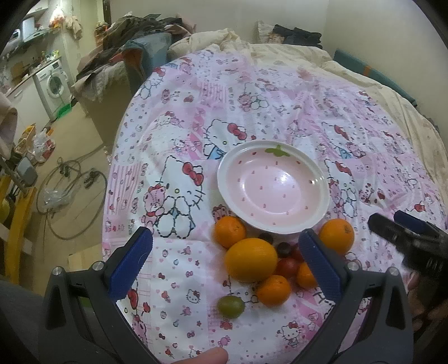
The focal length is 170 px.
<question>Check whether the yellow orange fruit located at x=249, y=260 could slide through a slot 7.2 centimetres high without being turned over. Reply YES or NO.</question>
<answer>YES.</answer>
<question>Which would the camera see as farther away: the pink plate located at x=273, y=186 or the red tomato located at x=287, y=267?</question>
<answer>The pink plate.</answer>
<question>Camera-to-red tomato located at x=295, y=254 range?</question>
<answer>Roughly 21 centimetres.</answer>
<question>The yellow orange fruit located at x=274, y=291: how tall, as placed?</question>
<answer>Roughly 2 centimetres.</answer>
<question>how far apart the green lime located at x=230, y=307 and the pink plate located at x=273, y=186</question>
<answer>Roughly 21 centimetres.</answer>
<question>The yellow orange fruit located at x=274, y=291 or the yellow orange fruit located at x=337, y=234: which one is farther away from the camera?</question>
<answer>The yellow orange fruit located at x=337, y=234.</answer>
